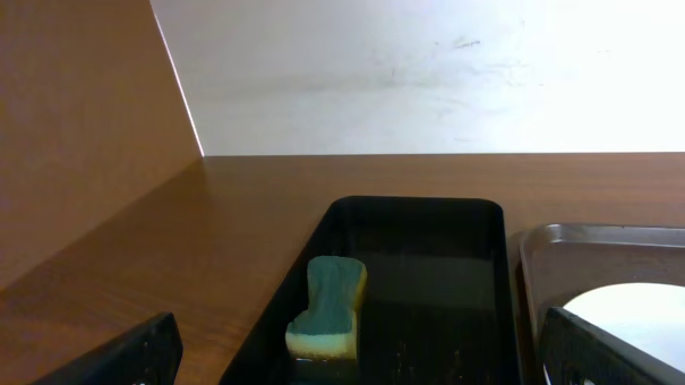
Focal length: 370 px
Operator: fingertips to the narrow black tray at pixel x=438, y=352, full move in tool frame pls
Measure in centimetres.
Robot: Right 5.9 cm, down 15.9 cm and forward 13.3 cm
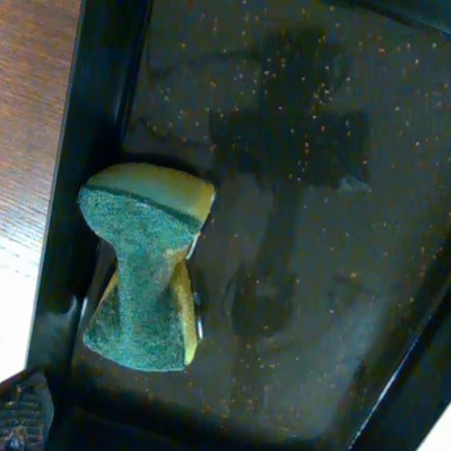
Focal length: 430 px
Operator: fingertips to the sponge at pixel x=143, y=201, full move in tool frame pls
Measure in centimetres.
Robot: Left 4.6 cm, up 1.1 cm and forward 8.6 cm
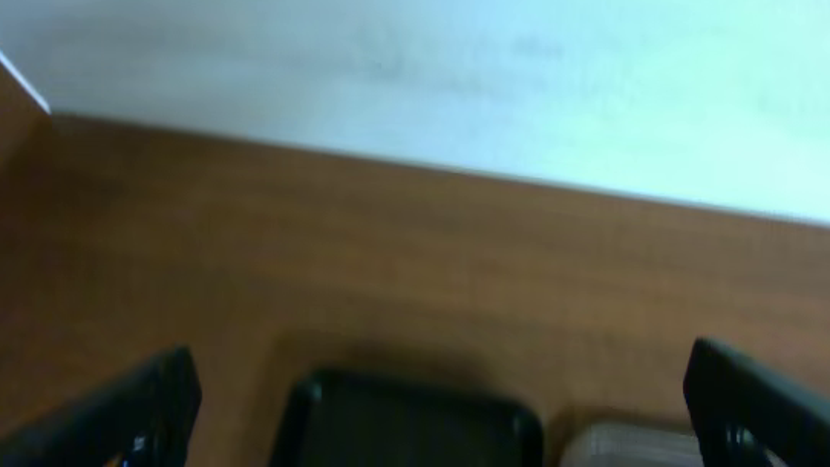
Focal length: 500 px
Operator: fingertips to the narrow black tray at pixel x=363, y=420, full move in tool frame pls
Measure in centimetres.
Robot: Left 6.4 cm, down 25.7 cm and forward 19.8 cm
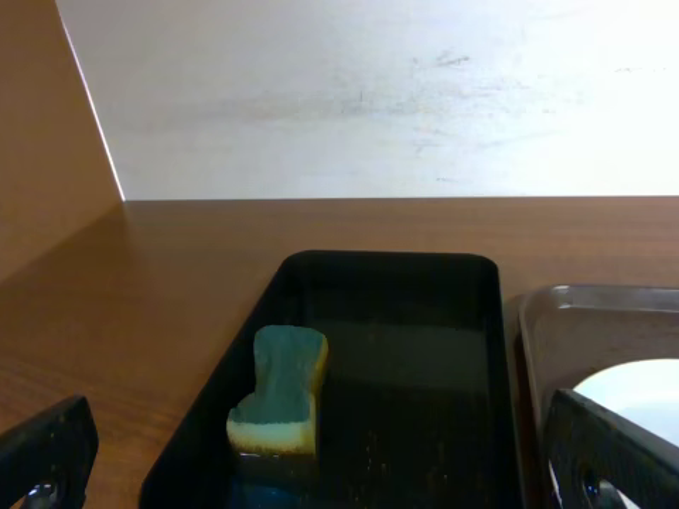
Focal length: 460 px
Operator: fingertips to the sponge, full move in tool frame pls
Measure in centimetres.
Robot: Left 3.1 cm, down 14.1 cm and forward 13.1 cm
